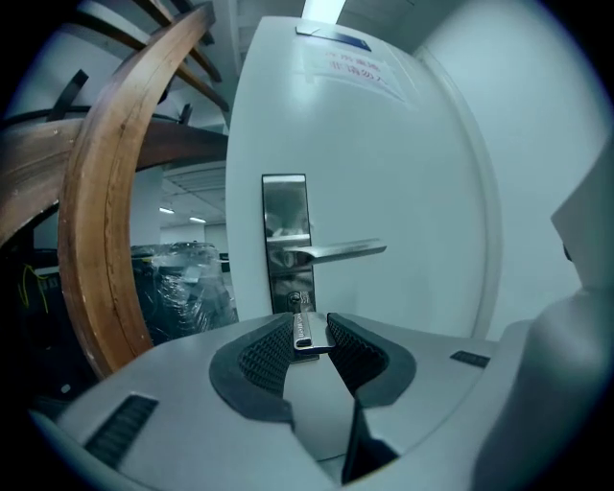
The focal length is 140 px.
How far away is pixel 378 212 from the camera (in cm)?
24.6

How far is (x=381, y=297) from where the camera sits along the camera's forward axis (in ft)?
0.828

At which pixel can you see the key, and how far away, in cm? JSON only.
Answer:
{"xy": [301, 331], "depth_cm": 9.8}

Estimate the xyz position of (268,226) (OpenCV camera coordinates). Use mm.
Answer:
(-59, -26, 205)

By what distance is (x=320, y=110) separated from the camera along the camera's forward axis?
0.724 ft

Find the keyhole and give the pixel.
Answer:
(295, 301)

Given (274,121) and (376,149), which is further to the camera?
(376,149)

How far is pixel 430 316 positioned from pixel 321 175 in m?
0.427

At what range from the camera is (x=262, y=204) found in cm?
20.6

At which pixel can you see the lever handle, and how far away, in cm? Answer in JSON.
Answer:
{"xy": [331, 253], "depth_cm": 16.0}

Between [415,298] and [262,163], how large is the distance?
40.8 centimetres

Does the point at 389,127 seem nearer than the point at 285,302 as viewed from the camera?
No

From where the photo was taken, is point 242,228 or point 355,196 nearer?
point 242,228

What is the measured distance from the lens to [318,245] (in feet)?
0.739

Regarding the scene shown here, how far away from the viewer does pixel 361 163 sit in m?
0.238

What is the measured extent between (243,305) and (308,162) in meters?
0.250

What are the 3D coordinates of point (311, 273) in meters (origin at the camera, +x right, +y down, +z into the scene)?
(0.004, 0.045, 0.220)

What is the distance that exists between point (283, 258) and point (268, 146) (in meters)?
0.183

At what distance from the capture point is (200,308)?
2.088 feet

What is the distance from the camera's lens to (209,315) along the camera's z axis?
2.283 ft
